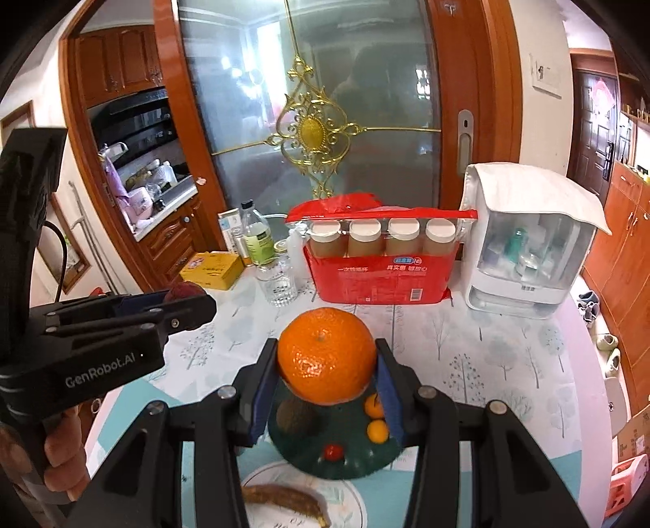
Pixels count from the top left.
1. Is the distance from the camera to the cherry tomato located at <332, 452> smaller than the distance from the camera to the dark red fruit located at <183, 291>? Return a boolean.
False
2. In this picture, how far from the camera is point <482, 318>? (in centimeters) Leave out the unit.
45.1
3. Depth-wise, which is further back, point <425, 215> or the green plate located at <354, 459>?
point <425, 215>
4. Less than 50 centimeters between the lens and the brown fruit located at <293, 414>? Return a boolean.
True
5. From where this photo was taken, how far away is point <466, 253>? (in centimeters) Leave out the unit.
45.2
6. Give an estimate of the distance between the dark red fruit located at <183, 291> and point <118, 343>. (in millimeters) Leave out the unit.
89
